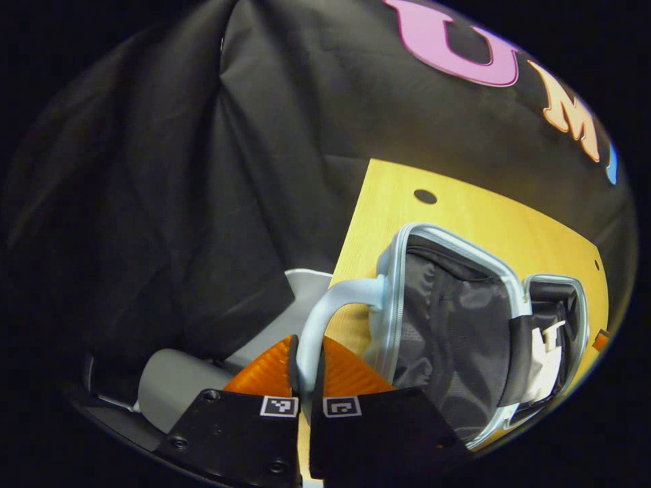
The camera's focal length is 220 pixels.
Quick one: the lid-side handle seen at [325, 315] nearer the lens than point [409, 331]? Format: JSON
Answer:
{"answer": true}
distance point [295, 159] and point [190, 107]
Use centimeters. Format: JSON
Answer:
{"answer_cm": 35.4}
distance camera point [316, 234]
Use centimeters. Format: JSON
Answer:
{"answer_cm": 83.7}
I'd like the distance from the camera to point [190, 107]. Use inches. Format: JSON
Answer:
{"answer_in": 12.5}
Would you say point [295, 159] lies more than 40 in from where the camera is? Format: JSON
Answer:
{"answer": false}
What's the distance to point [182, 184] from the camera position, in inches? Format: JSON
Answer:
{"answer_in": 15.7}
